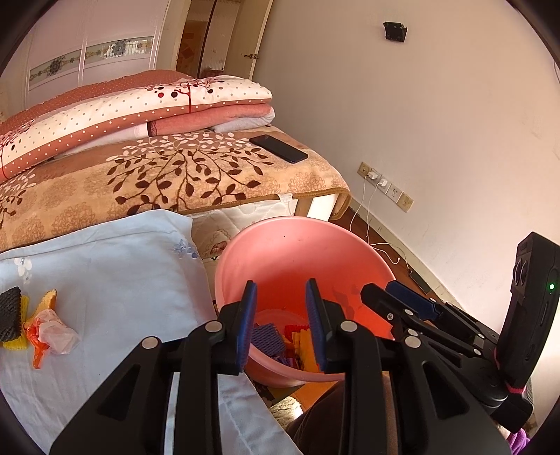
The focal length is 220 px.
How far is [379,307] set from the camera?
5.54 inches

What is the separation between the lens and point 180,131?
48.9cm

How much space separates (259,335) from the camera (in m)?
0.322

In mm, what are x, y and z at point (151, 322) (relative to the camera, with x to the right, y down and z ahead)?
(-134, 95, 179)

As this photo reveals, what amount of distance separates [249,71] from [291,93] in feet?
2.620

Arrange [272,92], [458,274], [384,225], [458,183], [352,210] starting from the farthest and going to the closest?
[272,92], [352,210], [384,225], [458,274], [458,183]

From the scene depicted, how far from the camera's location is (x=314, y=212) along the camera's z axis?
0.565m

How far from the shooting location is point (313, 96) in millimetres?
1454

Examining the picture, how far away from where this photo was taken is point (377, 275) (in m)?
0.276

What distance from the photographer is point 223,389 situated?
142 millimetres

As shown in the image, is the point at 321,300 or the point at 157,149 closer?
the point at 321,300

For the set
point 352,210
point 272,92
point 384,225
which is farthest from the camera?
point 272,92

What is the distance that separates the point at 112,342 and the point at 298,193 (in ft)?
1.443

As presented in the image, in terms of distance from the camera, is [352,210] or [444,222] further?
[352,210]

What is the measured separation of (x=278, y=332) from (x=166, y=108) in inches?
21.78

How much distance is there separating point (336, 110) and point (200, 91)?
1193mm

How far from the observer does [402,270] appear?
1.056 m

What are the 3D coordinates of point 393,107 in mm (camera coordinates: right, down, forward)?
(659, -721, 984)

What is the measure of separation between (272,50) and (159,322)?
2466 mm

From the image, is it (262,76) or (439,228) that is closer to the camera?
(439,228)

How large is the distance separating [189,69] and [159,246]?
3413mm

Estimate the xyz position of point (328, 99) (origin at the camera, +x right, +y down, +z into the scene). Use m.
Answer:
(0.350, -0.975, 1.357)

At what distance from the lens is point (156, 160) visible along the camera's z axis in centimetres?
37.0
